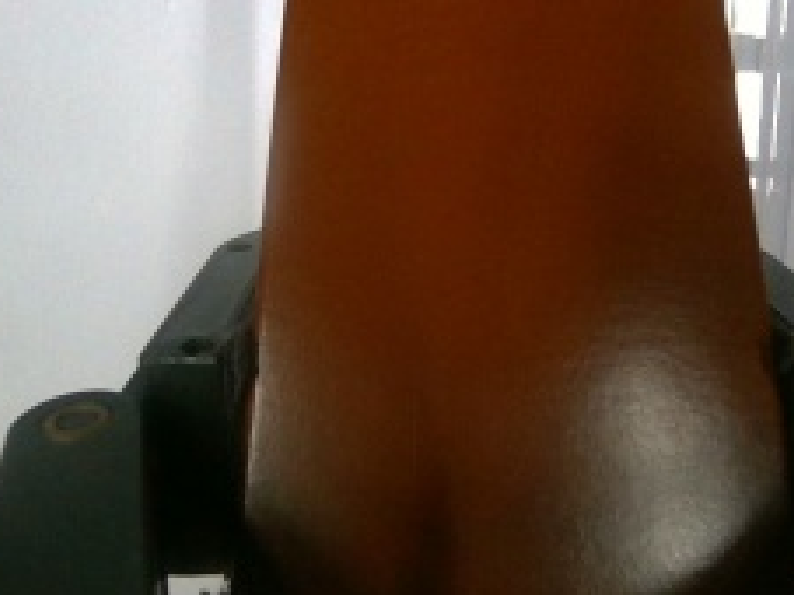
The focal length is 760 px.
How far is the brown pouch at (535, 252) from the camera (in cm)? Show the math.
Actual size ≈ 4.8 cm
Opposite edges: (264, 252), (757, 252)
Size in pixels = 757 − 264 = 493 px
Distance from the camera = focal length × actual size / size in pixels = 760 × 4.8 / 493 = 7.4 cm
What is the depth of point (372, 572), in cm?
7.2
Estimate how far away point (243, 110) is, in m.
0.192
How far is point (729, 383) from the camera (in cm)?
7.2
